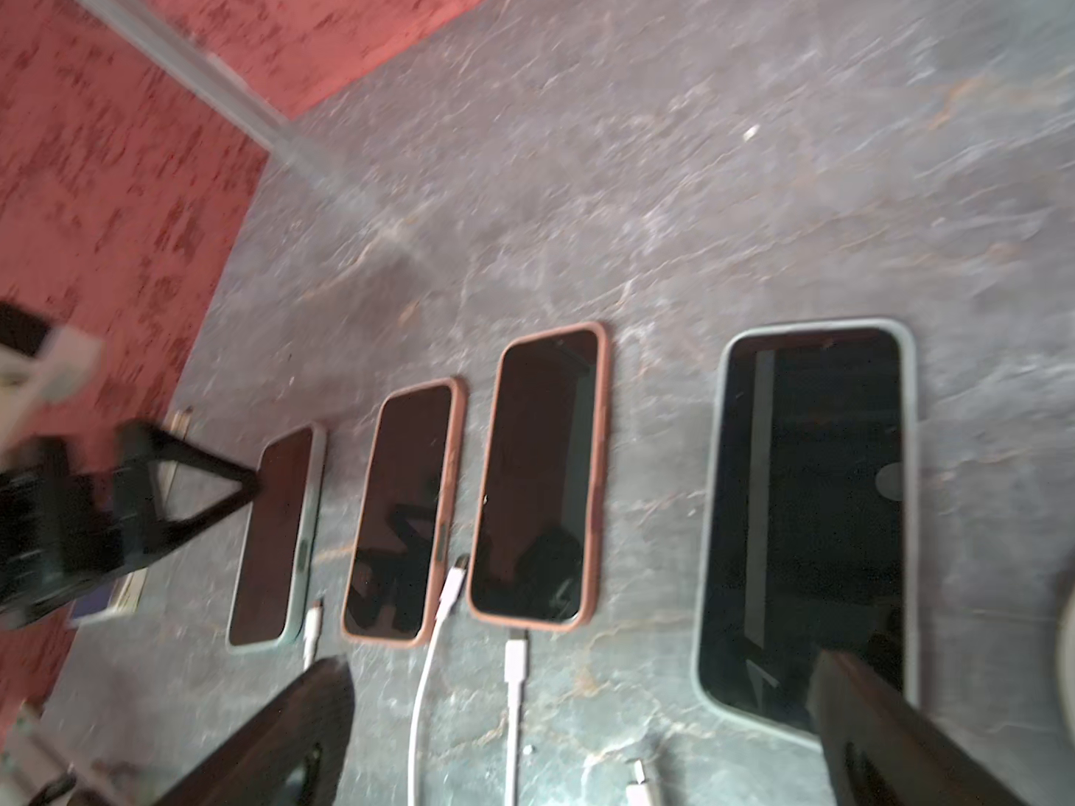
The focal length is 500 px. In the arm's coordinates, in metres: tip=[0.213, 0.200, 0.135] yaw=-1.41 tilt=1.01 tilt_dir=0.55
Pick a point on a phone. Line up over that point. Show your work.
Phone: at (533, 580)
Where the gripper would land: (744, 672)
Offset right in the picture ≈ -0.099 m
Offset up in the picture ≈ 0.036 m
Picture right, in the arm's axes = (cos(yaw), sin(yaw)) = (cos(-1.41), sin(-1.41)) = (0.160, -0.987)
Picture up, in the arm's axes = (-sin(yaw), cos(yaw)) = (0.987, 0.160)
Move = offset right × picture right + offset up × picture up = -0.099 × (0.160, -0.987) + 0.036 × (0.987, 0.160) = (0.020, 0.103) m
Goal = tip + move = (0.213, 0.200) + (0.020, 0.103) = (0.233, 0.303) m
Length of the move = √(0.020² + 0.103²) = 0.105 m
Already lined up (within 0.02 m)? 0.105 ≥ 0.02, so no
